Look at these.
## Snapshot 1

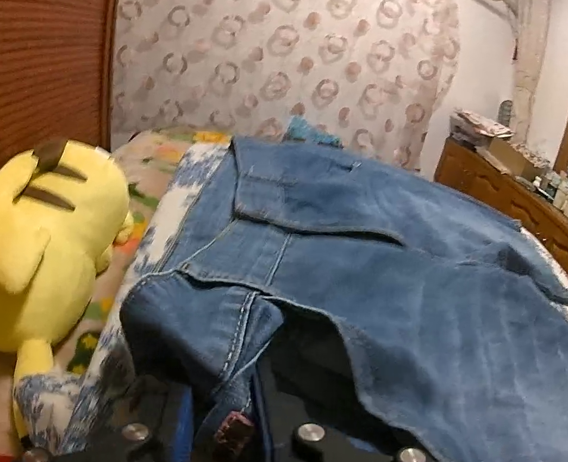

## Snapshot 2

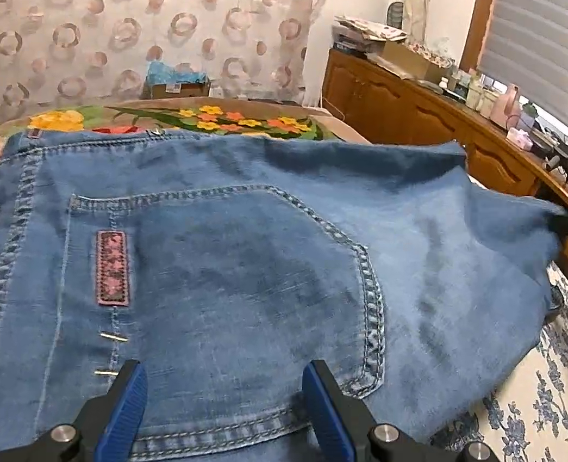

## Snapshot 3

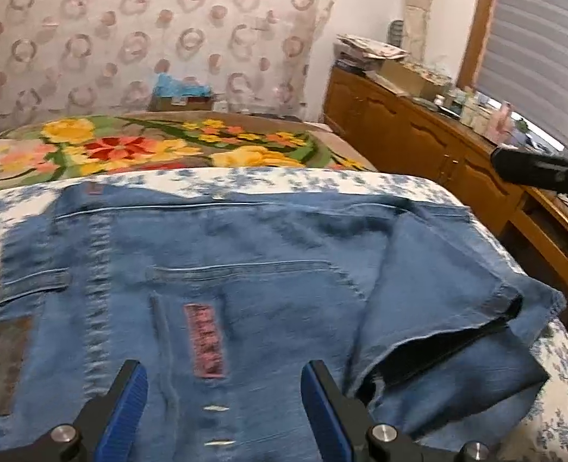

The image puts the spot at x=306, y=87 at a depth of 214.0 cm.
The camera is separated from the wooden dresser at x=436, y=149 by 147.3 cm.
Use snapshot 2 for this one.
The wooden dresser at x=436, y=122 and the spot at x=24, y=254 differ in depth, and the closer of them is the spot at x=24, y=254.
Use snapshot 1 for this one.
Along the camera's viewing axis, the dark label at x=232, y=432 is 8.4 cm out.
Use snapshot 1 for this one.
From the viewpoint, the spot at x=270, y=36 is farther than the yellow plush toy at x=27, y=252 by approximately 151.1 cm.
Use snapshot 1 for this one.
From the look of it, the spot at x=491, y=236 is 42.7 cm from the camera.
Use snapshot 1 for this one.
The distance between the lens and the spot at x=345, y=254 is 21.6 cm.
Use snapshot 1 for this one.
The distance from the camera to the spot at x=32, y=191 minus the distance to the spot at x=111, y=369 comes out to 25.2 cm.
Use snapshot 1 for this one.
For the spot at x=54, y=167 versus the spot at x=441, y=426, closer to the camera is the spot at x=441, y=426.
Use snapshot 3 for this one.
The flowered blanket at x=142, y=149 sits 97.7 cm from the camera.
